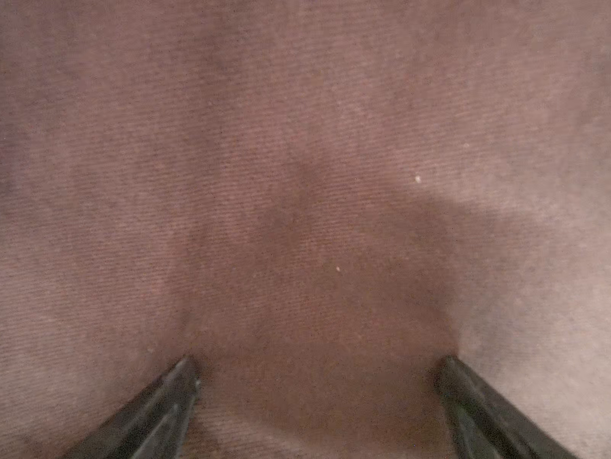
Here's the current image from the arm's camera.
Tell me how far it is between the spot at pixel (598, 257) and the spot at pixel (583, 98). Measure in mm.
48 mm
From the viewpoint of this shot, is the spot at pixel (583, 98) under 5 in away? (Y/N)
Y
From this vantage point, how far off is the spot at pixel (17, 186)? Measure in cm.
9.1 cm
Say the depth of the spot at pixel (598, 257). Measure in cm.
8.2 cm
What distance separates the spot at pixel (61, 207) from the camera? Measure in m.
0.093 m
